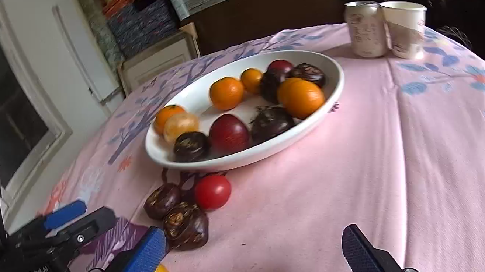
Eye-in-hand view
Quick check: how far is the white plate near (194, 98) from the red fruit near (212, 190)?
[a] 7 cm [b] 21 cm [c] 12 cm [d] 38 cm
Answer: b
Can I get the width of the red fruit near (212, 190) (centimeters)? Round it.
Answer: 3 cm
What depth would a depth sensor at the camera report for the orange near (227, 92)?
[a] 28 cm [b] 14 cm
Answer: a
